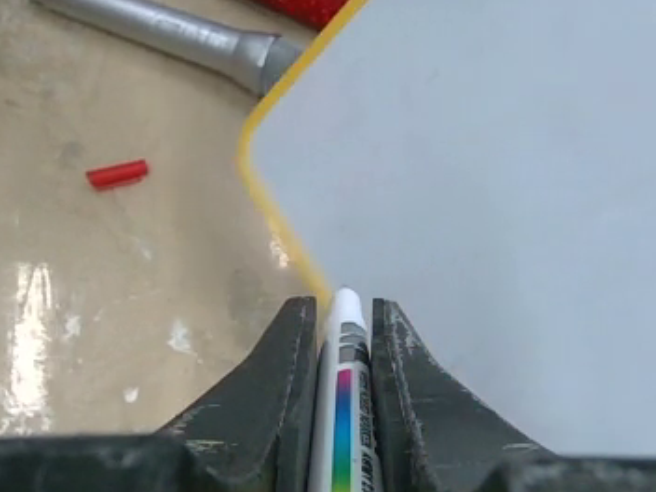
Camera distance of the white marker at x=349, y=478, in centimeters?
9.6 centimeters
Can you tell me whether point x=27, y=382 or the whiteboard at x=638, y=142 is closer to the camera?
the whiteboard at x=638, y=142
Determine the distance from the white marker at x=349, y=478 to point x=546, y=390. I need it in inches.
7.1 inches
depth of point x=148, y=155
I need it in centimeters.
53.9 centimeters
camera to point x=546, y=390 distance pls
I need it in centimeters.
25.7 centimeters
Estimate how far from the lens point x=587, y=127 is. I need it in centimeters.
25.0 centimeters
